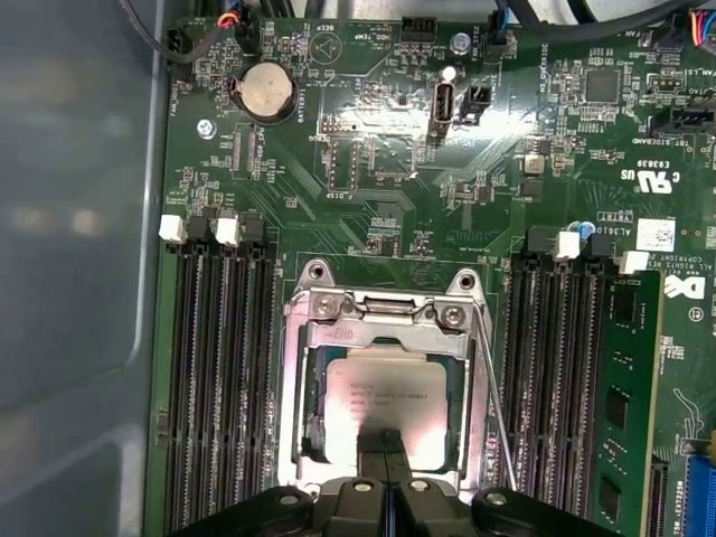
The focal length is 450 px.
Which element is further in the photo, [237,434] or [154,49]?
[237,434]

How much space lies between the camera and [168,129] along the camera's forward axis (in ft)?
0.564

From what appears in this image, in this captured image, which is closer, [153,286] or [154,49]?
[154,49]

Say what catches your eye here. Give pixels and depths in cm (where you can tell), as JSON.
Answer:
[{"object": "cpu cover", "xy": [380, 319], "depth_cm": 16.0}, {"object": "thin wire locking lever", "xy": [497, 404]}]

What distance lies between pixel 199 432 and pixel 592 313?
0.496 feet

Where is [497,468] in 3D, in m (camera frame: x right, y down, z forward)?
(0.052, 0.071, 0.161)

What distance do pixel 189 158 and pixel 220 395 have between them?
0.092m

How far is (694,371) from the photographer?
0.158 meters

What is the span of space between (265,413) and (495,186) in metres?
0.120

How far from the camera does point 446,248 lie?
16.4 centimetres

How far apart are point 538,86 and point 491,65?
19 mm

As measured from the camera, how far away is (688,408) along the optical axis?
0.518 feet

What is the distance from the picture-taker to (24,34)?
0.108 m

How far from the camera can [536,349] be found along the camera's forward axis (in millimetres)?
159

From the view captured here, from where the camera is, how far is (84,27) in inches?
5.04

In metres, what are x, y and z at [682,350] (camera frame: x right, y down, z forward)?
(0.118, 0.028, 0.158)

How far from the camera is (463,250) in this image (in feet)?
0.537
